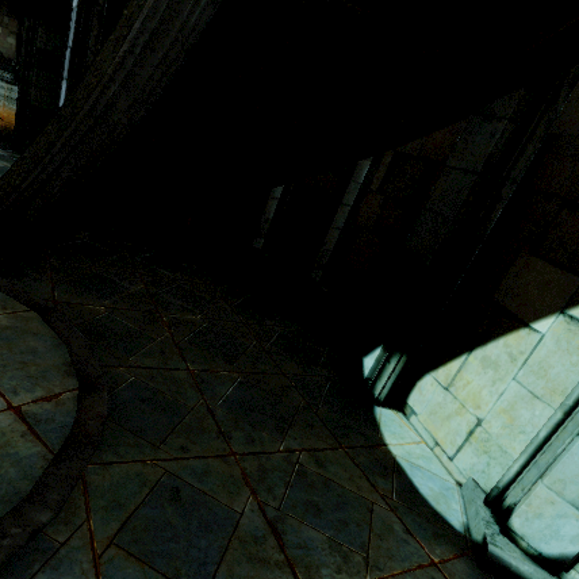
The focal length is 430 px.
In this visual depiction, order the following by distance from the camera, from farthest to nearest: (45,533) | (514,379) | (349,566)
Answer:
(514,379)
(349,566)
(45,533)

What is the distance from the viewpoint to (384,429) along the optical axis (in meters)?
3.69

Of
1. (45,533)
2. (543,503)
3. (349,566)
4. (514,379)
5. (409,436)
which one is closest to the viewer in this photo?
(45,533)

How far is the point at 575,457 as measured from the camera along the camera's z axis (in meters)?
2.54

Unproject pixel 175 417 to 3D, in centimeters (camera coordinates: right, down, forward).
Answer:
(-77, 87, 275)

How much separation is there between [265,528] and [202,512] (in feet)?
1.18

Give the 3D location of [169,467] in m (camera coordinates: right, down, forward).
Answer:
(-0.69, 1.03, 2.33)

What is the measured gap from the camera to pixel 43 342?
293 centimetres

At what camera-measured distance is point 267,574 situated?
195 cm

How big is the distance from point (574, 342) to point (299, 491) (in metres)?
1.97

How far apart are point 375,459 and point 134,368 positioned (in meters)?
1.93

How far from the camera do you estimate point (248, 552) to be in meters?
2.02

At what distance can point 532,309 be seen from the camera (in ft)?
10.7

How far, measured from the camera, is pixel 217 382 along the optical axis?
11.0 feet

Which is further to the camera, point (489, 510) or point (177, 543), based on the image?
point (489, 510)

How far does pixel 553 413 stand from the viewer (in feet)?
9.14

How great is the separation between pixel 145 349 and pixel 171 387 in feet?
1.67

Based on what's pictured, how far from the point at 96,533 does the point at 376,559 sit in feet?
4.98

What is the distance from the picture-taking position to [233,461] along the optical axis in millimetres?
2578

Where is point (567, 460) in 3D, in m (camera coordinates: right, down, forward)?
(1.56, 1.00, 2.57)

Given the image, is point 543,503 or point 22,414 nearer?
point 22,414

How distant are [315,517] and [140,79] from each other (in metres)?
2.98

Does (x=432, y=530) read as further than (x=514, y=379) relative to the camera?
No
